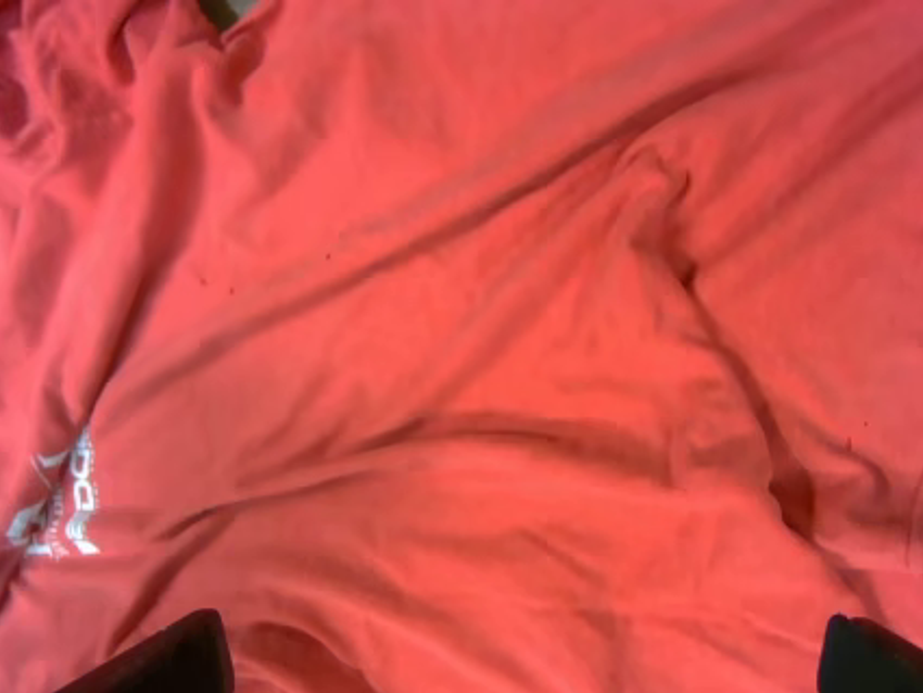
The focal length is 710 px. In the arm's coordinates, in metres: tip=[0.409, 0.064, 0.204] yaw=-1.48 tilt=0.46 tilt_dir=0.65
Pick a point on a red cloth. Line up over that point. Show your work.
Red cloth: pixel (507, 300)
Going straight down, the gripper lands at: (670, 450)
Error right in the picture ≈ -0.074 m
Error up in the picture ≈ 0.065 m
Picture right, in the arm's axes = (cos(yaw), sin(yaw)) = (cos(-1.48), sin(-1.48)) = (0.091, -0.996)
Picture up, in the arm's axes = (-sin(yaw), cos(yaw)) = (0.996, 0.091)
Move = error right × picture right + error up × picture up = -0.074 × (0.091, -0.996) + 0.065 × (0.996, 0.091) = (0.058, 0.080) m
Goal = tip + move = (0.409, 0.064) + (0.058, 0.080) = (0.467, 0.144) m
Length of the move = √(0.058² + 0.080²) = 0.099 m
Already lined up (within 0.02 m)? 0.099 ≥ 0.02, so no
